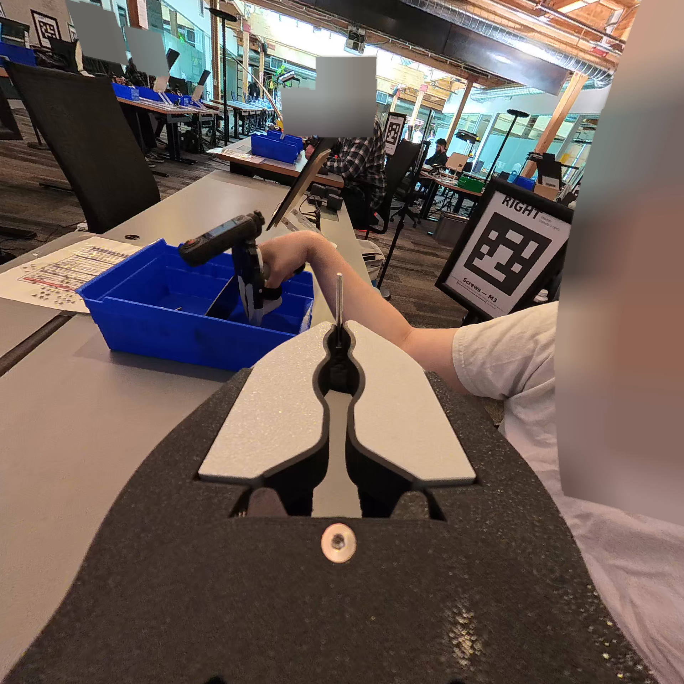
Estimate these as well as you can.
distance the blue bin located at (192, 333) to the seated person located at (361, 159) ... 1.990 m
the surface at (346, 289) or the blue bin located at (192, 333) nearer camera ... the blue bin located at (192, 333)
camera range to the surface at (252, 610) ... 0.042 m
